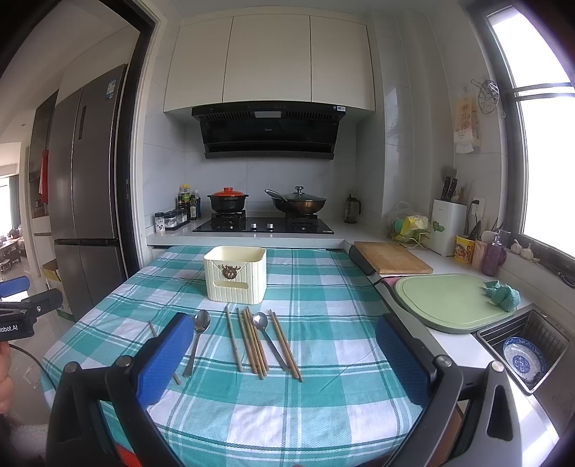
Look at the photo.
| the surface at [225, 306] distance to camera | 57.6cm |
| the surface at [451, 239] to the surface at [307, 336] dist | 81.5cm |
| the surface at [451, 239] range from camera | 79.3cm |
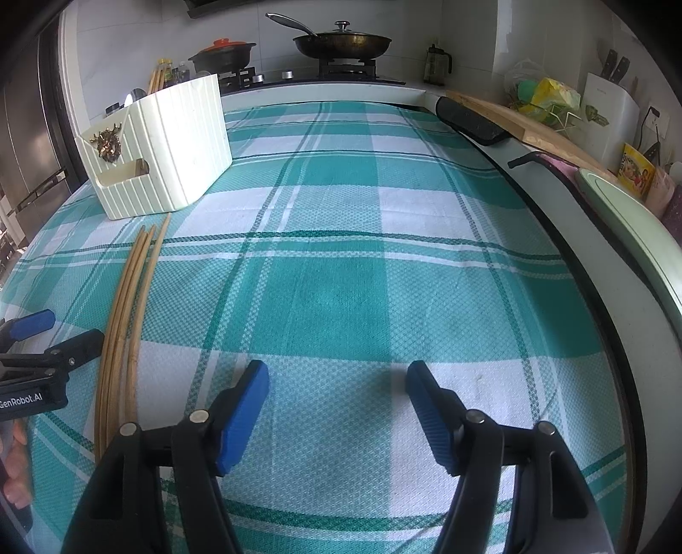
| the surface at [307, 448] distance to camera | 10.0cm |
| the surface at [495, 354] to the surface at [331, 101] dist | 65.1cm |
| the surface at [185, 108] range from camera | 16.7cm |
